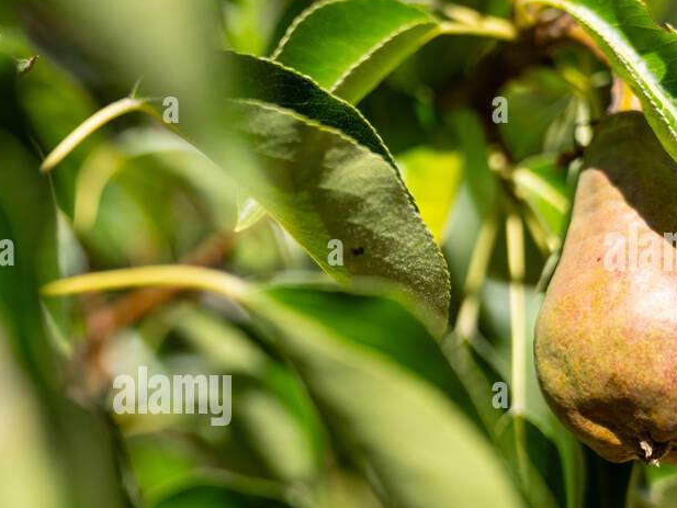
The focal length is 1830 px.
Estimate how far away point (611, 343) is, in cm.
40.0
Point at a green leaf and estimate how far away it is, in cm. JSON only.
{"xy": [449, 496], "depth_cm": 30.7}
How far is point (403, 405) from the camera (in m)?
0.31
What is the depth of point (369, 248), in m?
0.38
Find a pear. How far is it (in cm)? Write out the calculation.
Position in the image: (642, 308)
Edge pixels: (624, 112), (656, 463)
Size in pixels = √((656 − 624)² + (463 − 112)²) = 352 px
Physical size ≈ 7.9 cm
Depth = focal length × physical size / size in pixels = 1830 × 7.9 / 352 = 41.1 cm
